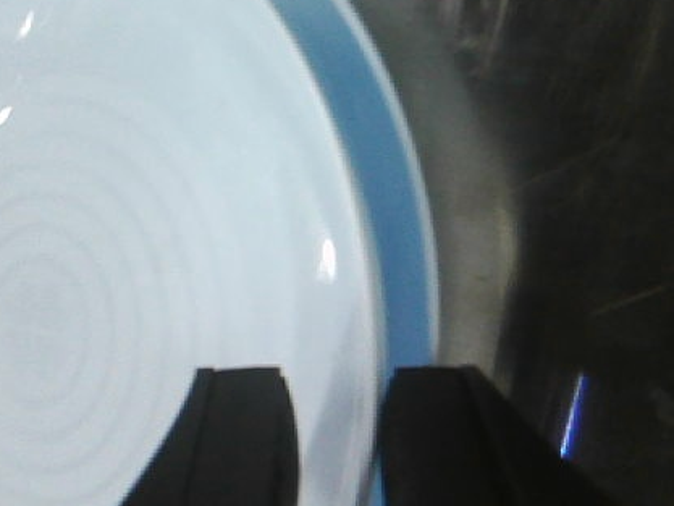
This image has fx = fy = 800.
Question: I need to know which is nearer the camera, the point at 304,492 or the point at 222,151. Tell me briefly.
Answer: Looks like the point at 304,492.

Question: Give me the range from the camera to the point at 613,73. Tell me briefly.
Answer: Somewhere near 13.7 centimetres.

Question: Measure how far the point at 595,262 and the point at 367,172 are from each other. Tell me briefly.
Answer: Around 4.3 centimetres, point to point.

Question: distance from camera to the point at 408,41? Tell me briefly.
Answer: 15.3 centimetres from the camera.

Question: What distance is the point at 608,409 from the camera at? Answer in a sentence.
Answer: The camera is 14.6 centimetres from the point at 608,409.

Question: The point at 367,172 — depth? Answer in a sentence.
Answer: The depth is 14.6 centimetres.

